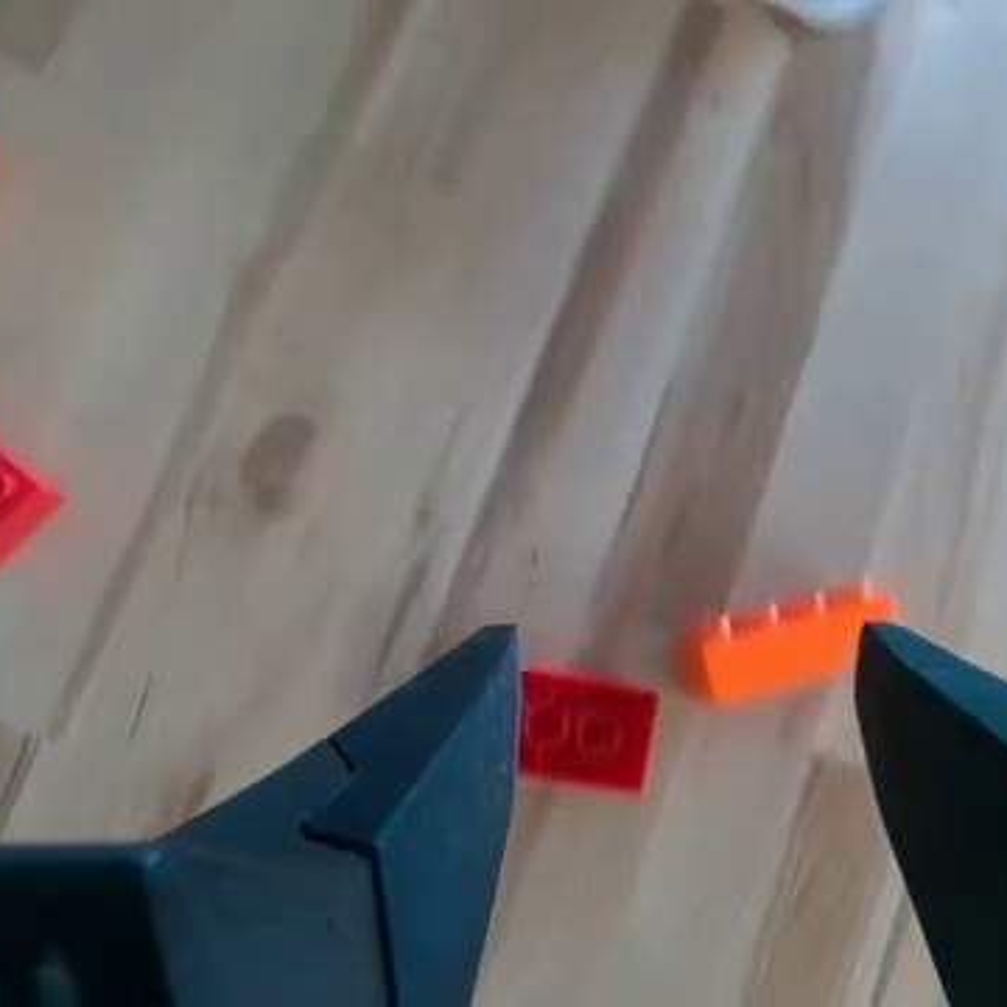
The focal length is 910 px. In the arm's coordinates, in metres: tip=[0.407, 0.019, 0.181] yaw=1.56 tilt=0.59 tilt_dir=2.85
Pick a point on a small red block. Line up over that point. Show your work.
Small red block: at (588, 731)
Spot straight below the gripper: (534, 685)
Gap right in the picture ≈ 0.015 m
Gap up in the picture ≈ -0.014 m
Picture right, in the arm's axes = (cos(yaw), sin(yaw)) = (cos(1.56), sin(1.56)) = (0.011, 1.000)
Picture up, in the arm's axes = (-sin(yaw), cos(yaw)) = (-1.000, 0.011)
Move = gap right × picture right + gap up × picture up = 0.015 × (0.011, 1.000) + (-0.014) × (-1.000, 0.011) = (0.014, 0.015) m
New position = tip + move = (0.407, 0.019) + (0.014, 0.015) = (0.421, 0.034) m
Length of the move = √(0.014² + 0.015²) = 0.021 m
Lined up before moving (within 0.02 m)? 0.021 ≥ 0.02, so no
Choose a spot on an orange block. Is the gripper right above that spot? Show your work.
Orange block: at (787, 641)
Spot straight below the gripper: (534, 685)
Gap right in the picture ≈ 0.074 m
Gap up in the picture ≈ 0.013 m
Picture right, in the arm's axes = (cos(yaw), sin(yaw)) = (cos(1.56), sin(1.56)) = (0.011, 1.000)
Picture up, in the arm's axes = (-sin(yaw), cos(yaw)) = (-1.000, 0.011)
Move = gap right × picture right + gap up × picture up = 0.074 × (0.011, 1.000) + 0.013 × (-1.000, 0.011) = (-0.012, 0.074) m
New position = tip + move = (0.407, 0.019) + (-0.012, 0.074) = (0.395, 0.093) m
Length of the move = √((-0.012)² + 0.074²) = 0.075 m
Lined up (within 0.02 m)? 0.075 ≥ 0.02, so no
